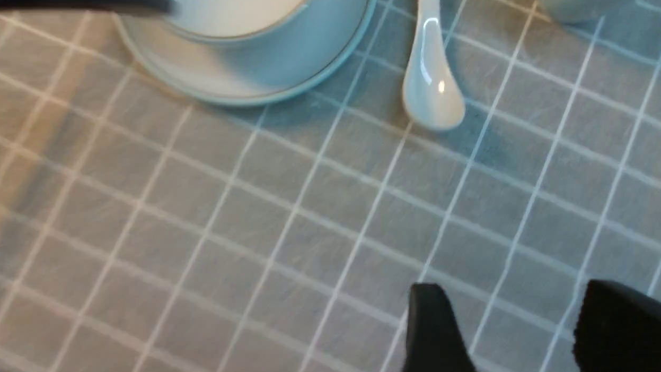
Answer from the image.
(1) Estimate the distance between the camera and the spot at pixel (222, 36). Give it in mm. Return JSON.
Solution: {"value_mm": 291}
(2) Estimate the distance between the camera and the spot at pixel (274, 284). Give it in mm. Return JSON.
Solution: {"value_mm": 320}
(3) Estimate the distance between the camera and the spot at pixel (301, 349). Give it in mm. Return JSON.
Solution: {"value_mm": 314}
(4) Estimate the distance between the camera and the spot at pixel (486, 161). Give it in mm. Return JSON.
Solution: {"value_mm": 334}
